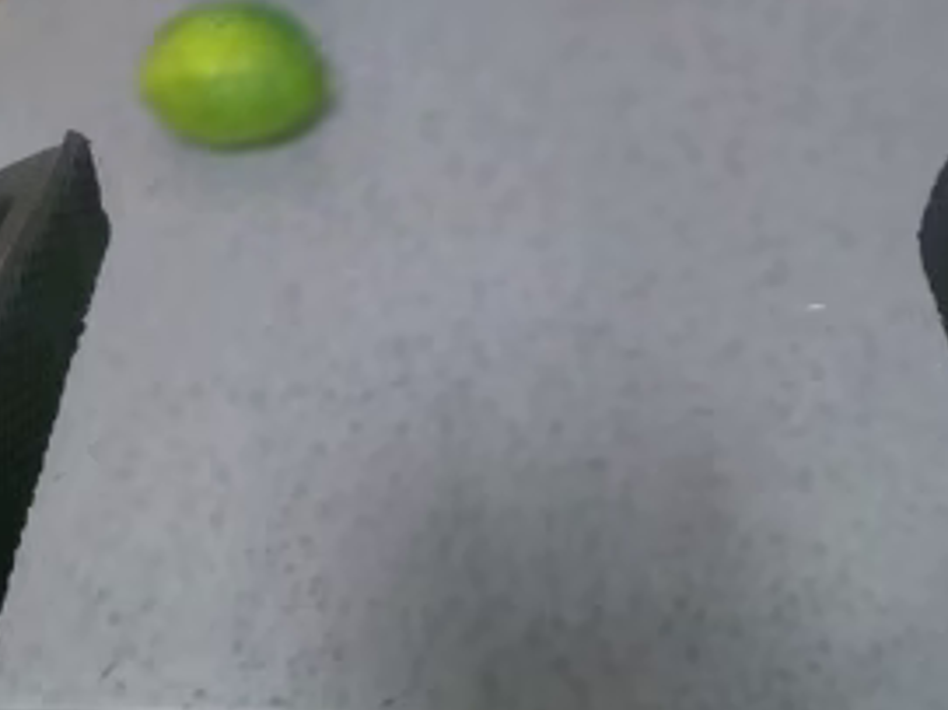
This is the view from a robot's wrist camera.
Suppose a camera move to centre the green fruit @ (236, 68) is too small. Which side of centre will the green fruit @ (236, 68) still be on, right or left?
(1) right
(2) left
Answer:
2
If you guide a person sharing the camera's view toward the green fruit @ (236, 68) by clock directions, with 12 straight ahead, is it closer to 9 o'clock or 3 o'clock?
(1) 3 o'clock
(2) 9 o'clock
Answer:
2
